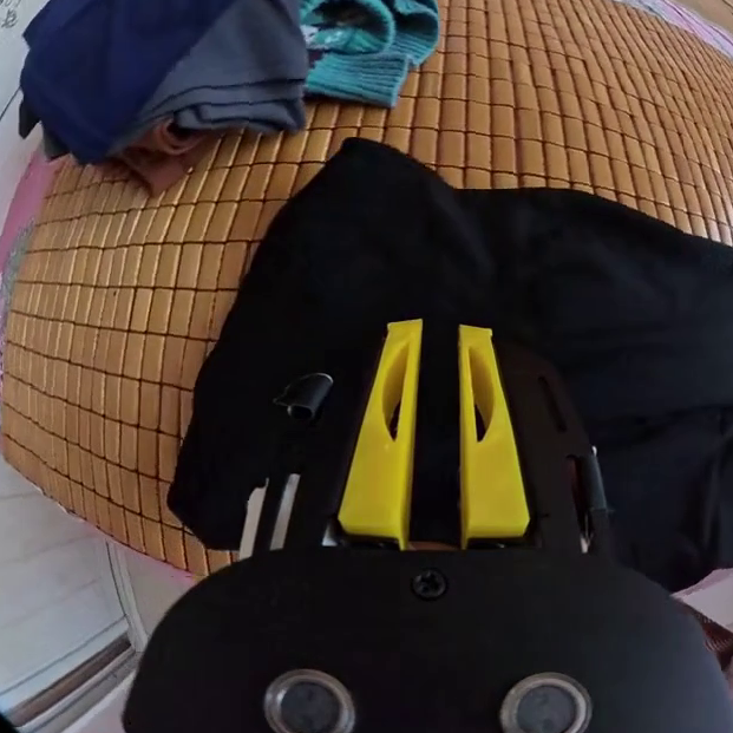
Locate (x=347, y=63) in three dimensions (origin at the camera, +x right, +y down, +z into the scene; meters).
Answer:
(-0.050, -0.393, 0.326)

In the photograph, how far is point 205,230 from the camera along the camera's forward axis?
0.368 metres

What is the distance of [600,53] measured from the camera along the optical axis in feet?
1.007

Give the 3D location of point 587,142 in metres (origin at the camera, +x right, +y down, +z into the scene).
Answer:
(0.282, -0.298, 0.306)

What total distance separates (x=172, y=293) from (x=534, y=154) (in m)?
0.473

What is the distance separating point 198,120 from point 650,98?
2.220 ft

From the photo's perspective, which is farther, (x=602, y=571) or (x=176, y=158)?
(x=176, y=158)

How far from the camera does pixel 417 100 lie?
340mm

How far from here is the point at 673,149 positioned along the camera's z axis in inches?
11.21

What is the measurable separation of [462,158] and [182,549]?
0.576 metres

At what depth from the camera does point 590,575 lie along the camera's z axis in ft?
0.146

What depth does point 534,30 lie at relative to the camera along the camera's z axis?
12.80 inches

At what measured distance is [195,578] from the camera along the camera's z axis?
34.9cm

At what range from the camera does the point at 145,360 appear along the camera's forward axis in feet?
1.205

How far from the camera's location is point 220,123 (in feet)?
0.931

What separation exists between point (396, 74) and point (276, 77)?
152 mm

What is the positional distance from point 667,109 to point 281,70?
2.030ft

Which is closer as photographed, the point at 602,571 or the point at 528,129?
the point at 602,571

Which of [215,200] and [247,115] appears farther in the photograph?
[215,200]

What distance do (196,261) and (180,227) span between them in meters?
0.062

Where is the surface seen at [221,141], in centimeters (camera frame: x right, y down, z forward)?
(-21.9, -29.7, 37.9)
